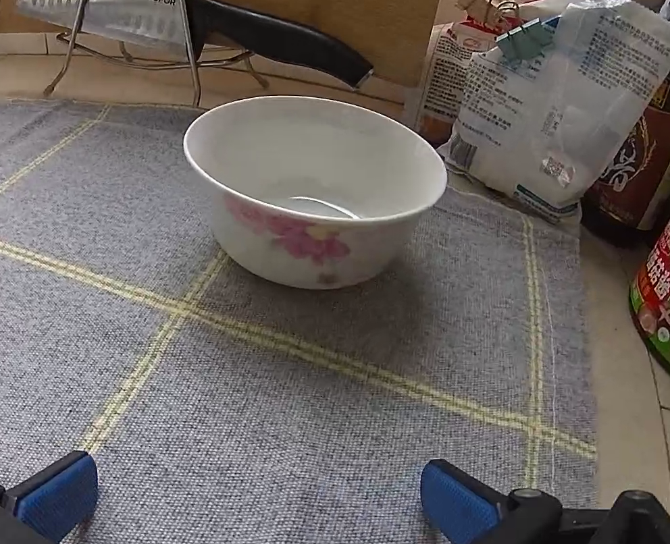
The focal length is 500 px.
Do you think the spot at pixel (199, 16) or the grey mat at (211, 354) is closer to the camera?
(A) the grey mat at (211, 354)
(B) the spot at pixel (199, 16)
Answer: A
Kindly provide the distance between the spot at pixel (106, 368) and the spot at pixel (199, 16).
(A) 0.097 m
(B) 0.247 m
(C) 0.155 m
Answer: B
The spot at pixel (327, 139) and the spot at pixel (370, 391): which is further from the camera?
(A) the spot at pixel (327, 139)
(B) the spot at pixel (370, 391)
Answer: A
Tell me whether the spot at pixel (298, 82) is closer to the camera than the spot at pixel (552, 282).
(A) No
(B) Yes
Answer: A
